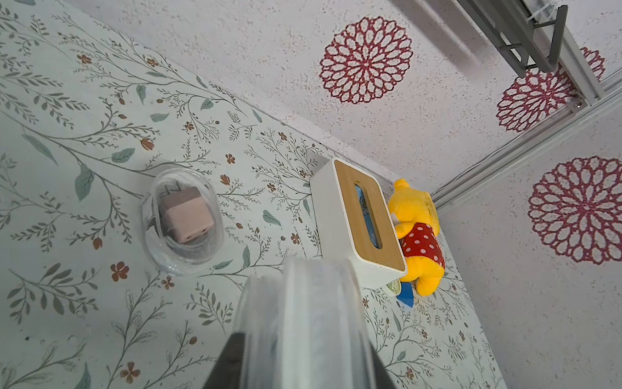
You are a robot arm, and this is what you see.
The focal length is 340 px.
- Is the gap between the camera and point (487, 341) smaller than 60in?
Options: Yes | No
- Yes
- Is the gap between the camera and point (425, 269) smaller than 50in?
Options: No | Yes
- Yes
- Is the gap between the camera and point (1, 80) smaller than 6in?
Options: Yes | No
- No
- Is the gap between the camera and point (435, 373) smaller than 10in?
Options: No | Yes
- No
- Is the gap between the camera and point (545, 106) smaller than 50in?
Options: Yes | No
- Yes
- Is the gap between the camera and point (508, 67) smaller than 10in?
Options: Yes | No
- No
